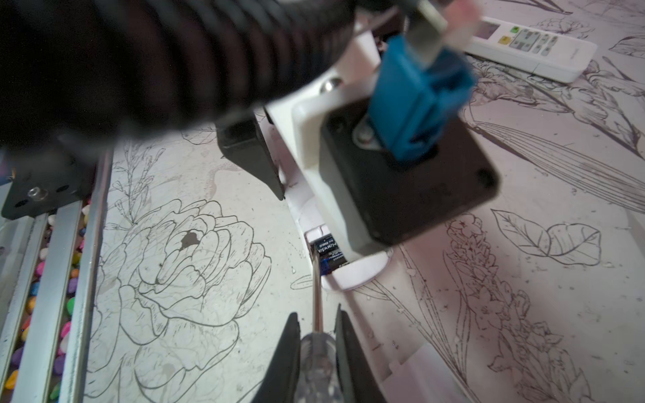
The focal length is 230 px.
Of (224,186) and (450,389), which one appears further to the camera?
(224,186)

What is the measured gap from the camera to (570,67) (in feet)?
0.715

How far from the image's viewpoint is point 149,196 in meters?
0.209

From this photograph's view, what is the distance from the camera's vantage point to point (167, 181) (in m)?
0.216

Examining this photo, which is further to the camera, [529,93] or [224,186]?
[529,93]

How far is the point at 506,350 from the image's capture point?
0.130 metres

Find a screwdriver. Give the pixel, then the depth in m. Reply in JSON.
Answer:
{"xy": [316, 314], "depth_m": 0.090}

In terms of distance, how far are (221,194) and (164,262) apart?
65 millimetres

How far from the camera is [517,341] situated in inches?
5.17

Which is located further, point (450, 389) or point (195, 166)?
point (195, 166)

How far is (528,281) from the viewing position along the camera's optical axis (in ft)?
0.478

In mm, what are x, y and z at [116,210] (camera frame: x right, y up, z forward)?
(-181, -12, 205)

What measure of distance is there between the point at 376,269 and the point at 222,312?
0.352 ft

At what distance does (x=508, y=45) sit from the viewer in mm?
243

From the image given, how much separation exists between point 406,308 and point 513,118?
200 millimetres

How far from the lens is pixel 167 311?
0.518ft

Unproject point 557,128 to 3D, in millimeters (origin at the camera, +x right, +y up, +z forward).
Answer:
(217, 57, 204)
